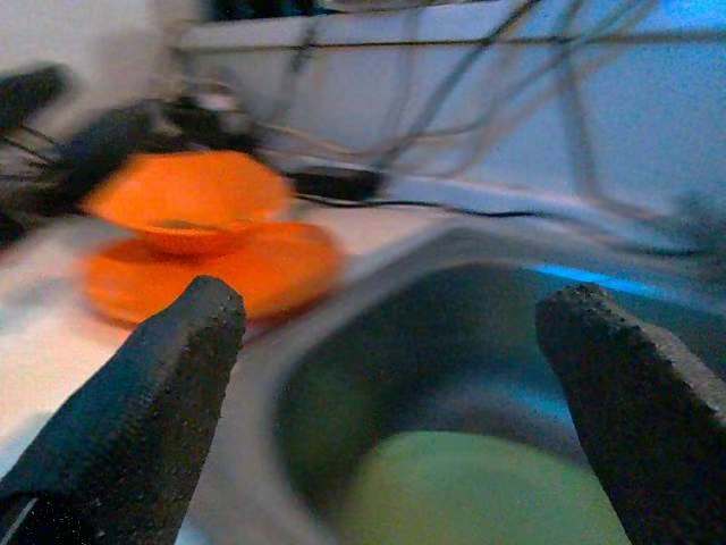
**depth of point (464, 278)
Roughly is fine.**
18 inches

**From point (579, 387), how far is point (256, 317)? Roughly is fine.**
11 inches

**Can you tell how far point (256, 317) is from the camera? Roughly is fine.**
13 inches

**Give the depth of point (98, 294) relative to the camera. Roughly is fine.**
14 inches

**Tell me the distance between point (98, 294) and point (700, 444). Roughly is fine.**
16 inches

